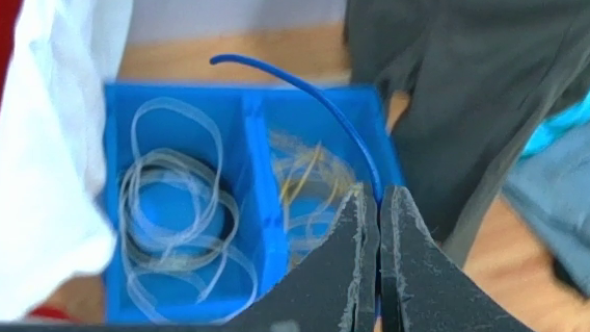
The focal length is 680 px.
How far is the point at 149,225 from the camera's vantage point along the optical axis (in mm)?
756

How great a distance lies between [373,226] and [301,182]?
707mm

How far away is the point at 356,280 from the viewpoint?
92 mm

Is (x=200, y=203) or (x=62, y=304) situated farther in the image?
(x=200, y=203)

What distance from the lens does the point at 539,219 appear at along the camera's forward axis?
87.2cm

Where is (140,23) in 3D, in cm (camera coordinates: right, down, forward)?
(-19.3, -18.2, 87.8)

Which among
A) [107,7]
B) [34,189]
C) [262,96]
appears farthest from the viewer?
[262,96]

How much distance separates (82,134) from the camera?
1.473 feet

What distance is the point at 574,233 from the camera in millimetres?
851

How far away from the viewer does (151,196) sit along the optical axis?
0.780 metres

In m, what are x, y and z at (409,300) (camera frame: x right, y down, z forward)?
(0.014, 0.016, 0.084)

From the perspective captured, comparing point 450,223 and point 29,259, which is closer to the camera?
point 29,259

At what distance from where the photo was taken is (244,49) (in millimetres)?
946

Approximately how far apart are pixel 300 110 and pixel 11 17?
36.1 centimetres

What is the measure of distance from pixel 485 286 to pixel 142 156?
0.432 m

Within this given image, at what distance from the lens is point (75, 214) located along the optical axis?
1.405ft

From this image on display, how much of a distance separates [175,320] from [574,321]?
48.6 cm

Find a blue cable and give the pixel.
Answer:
[291, 71]
